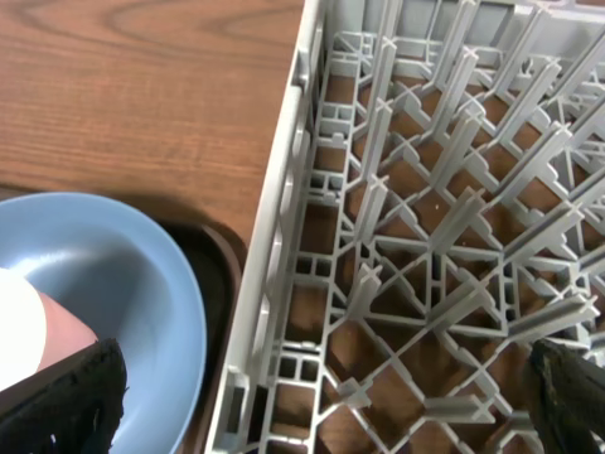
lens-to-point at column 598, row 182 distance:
268 mm
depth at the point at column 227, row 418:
172 mm
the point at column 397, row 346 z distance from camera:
265 mm
